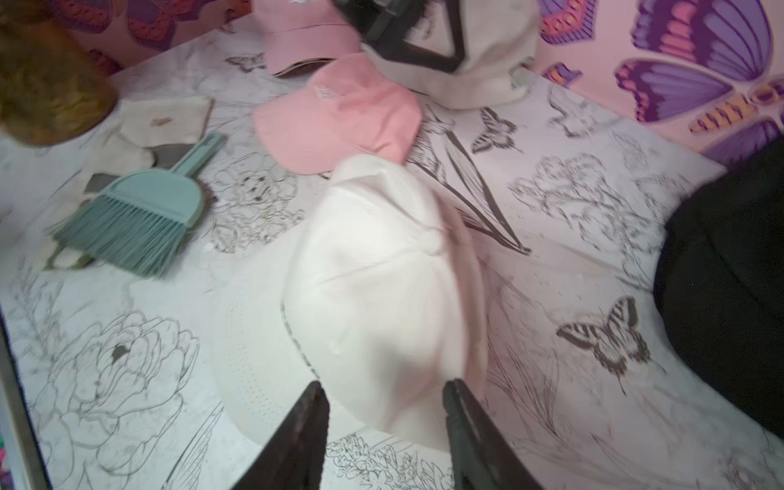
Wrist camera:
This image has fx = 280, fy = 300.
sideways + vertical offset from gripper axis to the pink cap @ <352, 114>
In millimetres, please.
Left 43 millimetres / up 66 millimetres

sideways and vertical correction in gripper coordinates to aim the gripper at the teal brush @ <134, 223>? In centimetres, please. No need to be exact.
Left 27 centimetres / down 3 centimetres

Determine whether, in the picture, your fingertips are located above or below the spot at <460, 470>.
Above

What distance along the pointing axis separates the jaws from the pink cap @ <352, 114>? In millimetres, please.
Around 299 millimetres

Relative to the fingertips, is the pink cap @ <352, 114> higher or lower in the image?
Higher

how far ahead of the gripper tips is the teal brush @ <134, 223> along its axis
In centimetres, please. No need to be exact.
Around 21 centimetres

